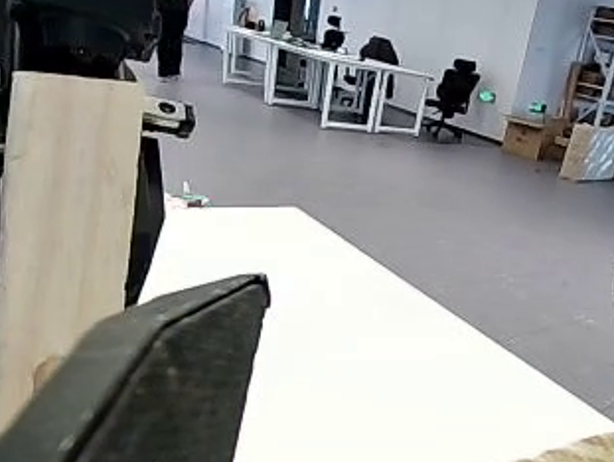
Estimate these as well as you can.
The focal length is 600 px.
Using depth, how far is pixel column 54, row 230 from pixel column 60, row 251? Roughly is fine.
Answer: Measured point to point, pixel column 54, row 230 and pixel column 60, row 251 are 7 millimetres apart.
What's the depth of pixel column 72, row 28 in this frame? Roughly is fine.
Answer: The picture puts pixel column 72, row 28 at a depth of 229 millimetres.
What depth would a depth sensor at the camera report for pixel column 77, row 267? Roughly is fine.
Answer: The range from the camera to pixel column 77, row 267 is 220 millimetres.
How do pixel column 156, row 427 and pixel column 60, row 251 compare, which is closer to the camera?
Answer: Of pixel column 156, row 427 and pixel column 60, row 251, the lower depth value goes to pixel column 156, row 427.
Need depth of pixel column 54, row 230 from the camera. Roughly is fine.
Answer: Seen from the camera, pixel column 54, row 230 lies at a depth of 215 millimetres.
